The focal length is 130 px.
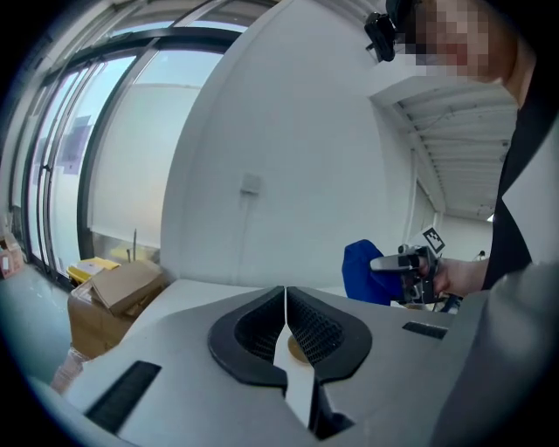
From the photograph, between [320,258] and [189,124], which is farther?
[320,258]

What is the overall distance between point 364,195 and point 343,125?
0.538 meters

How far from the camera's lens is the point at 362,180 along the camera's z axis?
0.873m

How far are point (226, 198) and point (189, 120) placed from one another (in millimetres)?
398

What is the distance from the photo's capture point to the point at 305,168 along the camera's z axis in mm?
684

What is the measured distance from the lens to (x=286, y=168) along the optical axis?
646 mm

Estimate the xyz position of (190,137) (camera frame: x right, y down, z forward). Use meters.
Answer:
(-0.393, -0.367, 0.437)

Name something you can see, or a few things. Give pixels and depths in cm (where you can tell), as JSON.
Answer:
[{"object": "blue cloth", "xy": [366, 273], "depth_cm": 21.1}, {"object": "bowl", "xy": [299, 354]}]

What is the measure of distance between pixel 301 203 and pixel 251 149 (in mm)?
377

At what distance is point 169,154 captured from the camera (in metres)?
0.433

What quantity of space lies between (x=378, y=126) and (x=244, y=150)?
1.255m

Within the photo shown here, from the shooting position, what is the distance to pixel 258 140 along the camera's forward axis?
572 mm

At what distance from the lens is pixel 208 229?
21.53 inches

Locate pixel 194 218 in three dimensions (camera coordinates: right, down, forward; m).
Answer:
(-0.388, -0.020, 0.515)

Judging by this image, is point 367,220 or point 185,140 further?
point 367,220

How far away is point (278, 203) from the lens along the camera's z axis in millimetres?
659

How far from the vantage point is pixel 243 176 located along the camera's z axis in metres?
0.571

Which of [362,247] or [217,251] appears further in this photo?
[217,251]
